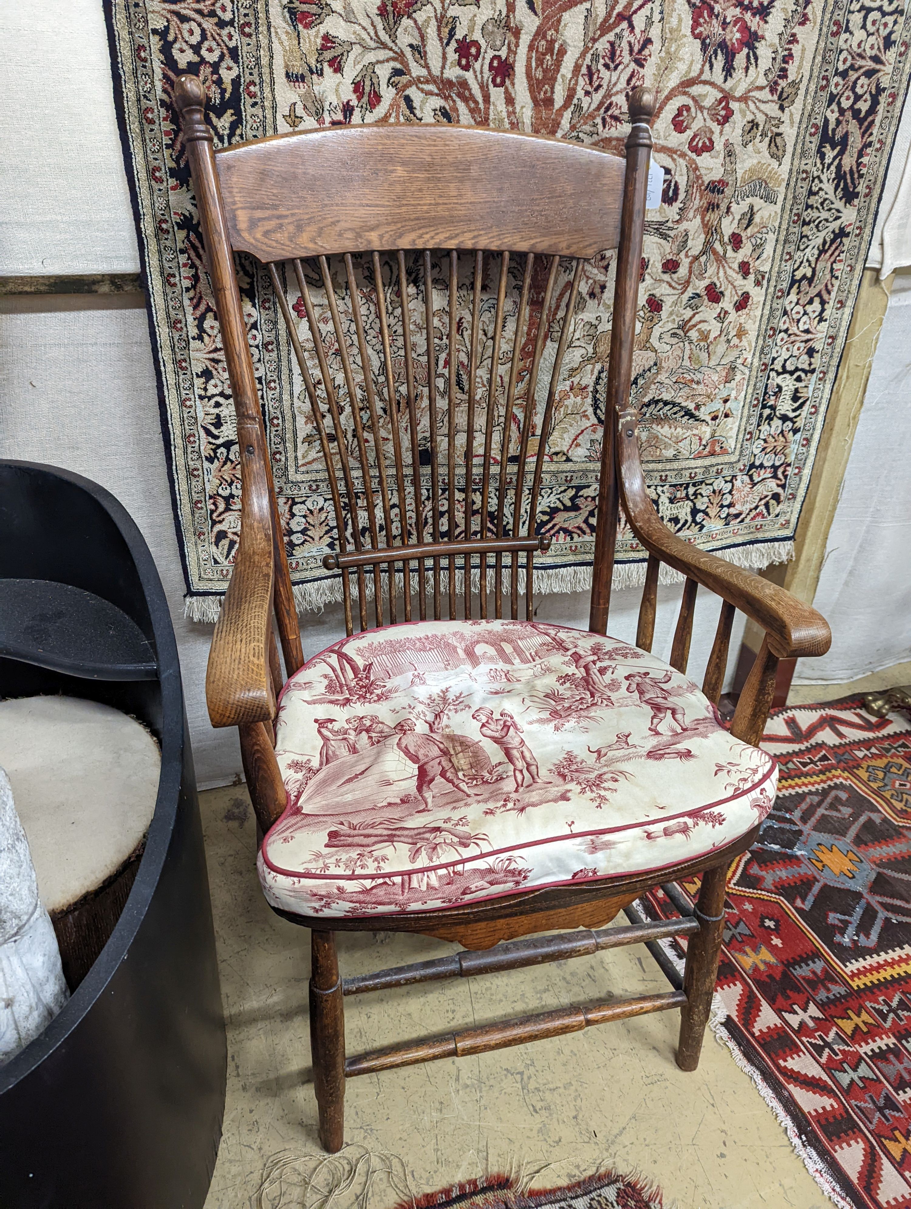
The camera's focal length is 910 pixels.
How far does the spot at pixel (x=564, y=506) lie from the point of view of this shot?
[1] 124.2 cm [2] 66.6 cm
1
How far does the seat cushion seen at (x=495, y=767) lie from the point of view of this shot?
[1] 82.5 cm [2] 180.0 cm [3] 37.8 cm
1
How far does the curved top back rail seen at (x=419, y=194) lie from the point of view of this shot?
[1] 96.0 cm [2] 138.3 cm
1
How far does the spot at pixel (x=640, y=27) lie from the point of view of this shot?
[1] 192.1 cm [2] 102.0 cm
2
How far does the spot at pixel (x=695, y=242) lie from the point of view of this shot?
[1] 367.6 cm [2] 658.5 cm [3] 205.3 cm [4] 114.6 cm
4
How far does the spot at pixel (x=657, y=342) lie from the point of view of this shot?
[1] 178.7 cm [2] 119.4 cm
2
